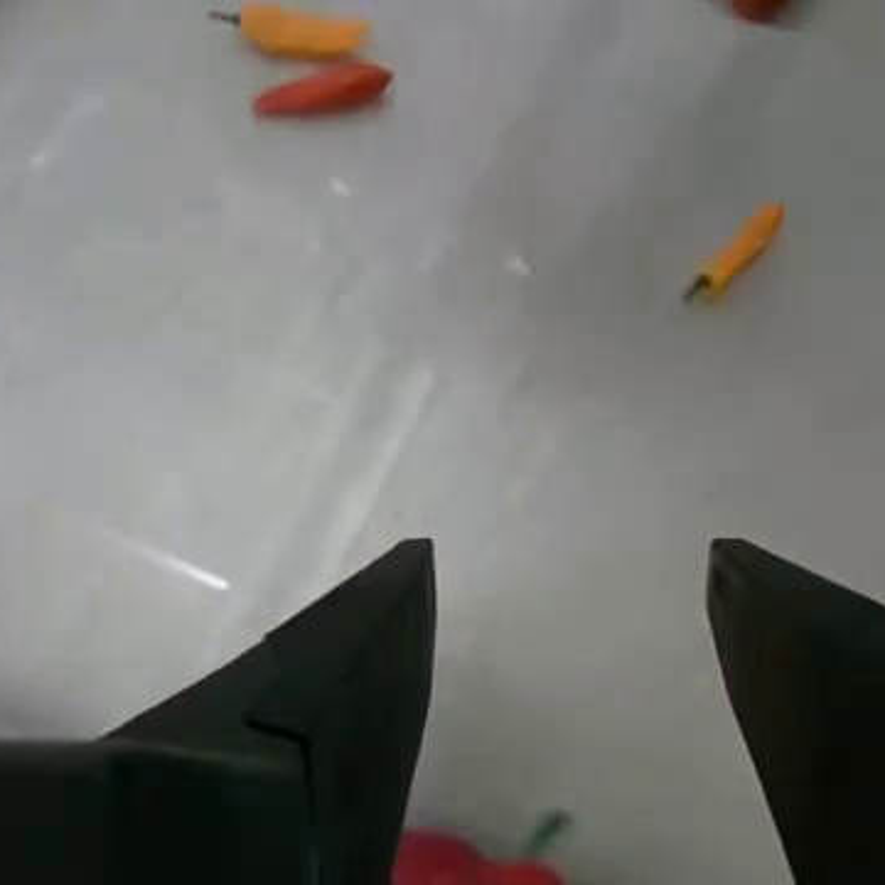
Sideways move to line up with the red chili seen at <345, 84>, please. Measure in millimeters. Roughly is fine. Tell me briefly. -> Approximately 78 mm left.
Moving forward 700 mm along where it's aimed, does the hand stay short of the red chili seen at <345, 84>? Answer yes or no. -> no
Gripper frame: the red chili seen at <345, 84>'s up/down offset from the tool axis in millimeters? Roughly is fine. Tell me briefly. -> 86 mm up in the wrist view.
